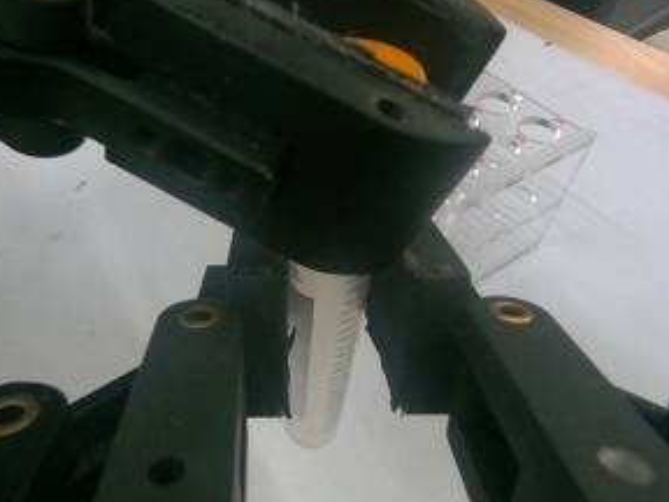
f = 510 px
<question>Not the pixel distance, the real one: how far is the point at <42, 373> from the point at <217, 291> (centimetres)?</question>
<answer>Approximately 17 centimetres.</answer>
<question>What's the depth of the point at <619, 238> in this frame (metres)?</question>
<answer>The depth is 0.28 metres.</answer>
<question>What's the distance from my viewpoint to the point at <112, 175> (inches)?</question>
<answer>That's 12 inches.</answer>
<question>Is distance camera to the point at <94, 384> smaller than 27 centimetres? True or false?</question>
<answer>True.</answer>
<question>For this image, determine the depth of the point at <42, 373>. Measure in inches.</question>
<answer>Close to 8 inches.</answer>
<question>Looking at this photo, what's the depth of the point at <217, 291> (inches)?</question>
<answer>Maybe 3 inches.</answer>
